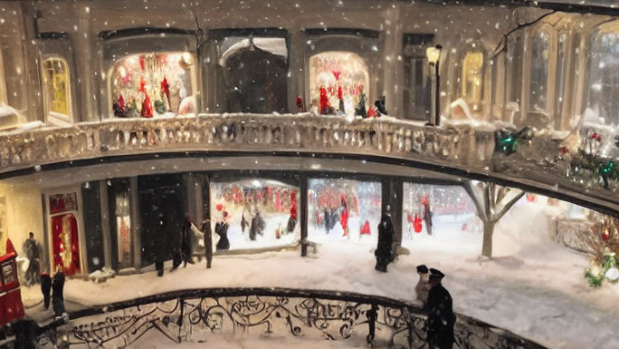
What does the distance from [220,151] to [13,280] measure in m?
6.66

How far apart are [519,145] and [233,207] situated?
35.2 feet

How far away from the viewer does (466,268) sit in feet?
82.4

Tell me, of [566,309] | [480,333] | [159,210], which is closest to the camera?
[480,333]

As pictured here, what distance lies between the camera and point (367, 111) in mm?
25176

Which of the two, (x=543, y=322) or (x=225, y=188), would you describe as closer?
(x=543, y=322)

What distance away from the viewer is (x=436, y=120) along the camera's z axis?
23.1 metres

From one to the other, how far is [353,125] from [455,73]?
419 centimetres

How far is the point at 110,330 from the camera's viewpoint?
2024 centimetres

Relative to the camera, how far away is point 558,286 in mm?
23600

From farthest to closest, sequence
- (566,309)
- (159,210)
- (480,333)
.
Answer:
(159,210) → (566,309) → (480,333)

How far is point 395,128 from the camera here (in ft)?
74.1

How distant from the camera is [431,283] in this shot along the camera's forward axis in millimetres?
14631

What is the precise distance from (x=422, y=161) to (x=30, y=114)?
11.6 metres

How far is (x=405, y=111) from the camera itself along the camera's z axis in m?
25.4

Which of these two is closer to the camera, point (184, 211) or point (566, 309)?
point (566, 309)

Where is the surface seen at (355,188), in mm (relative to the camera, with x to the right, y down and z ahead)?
(1569, 465, 26967)

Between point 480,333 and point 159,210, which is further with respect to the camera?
point 159,210

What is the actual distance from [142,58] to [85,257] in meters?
6.51

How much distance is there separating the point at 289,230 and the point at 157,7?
8.49m

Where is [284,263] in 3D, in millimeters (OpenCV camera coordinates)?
(-801, 2887, 25765)

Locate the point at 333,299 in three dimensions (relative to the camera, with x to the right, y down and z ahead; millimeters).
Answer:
(518, 2682, 16925)

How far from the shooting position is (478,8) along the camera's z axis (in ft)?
79.1
